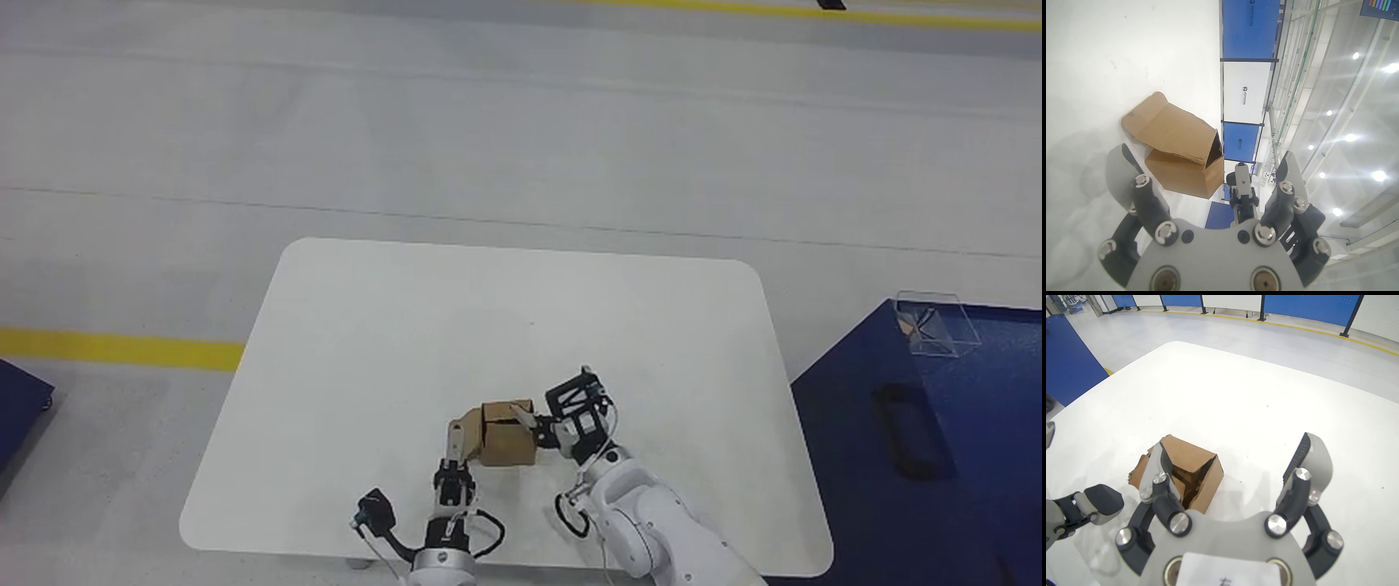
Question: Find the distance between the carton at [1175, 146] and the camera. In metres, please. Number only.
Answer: 0.15

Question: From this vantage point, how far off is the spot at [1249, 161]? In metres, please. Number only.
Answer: 4.45

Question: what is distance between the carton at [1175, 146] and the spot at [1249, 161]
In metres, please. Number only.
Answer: 4.47

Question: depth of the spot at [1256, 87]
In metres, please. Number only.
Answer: 2.95

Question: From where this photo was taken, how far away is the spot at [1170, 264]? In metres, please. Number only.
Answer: 0.05

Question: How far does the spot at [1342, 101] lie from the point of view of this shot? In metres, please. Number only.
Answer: 3.89

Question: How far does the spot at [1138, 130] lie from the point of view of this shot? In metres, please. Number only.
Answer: 0.14

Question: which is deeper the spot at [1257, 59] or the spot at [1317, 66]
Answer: spot at [1317, 66]

